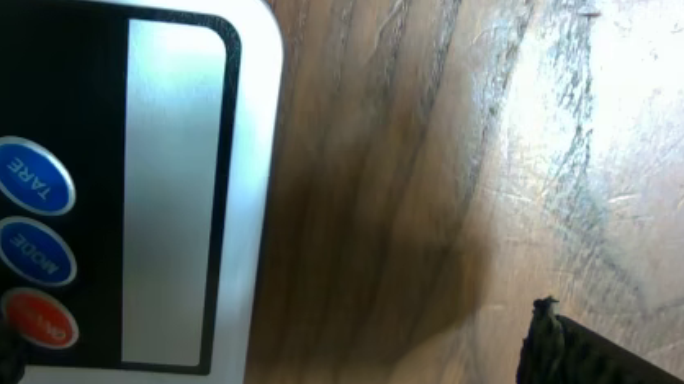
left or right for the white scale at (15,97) My answer: left.
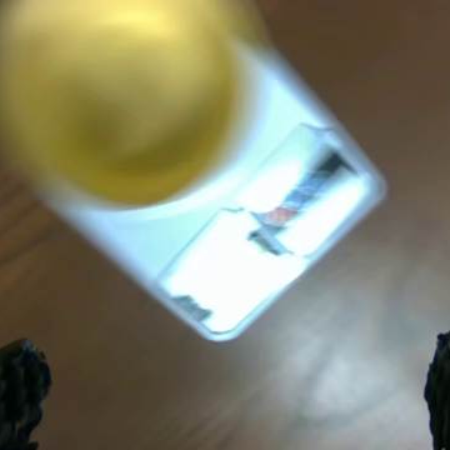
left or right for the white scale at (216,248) My answer: left.
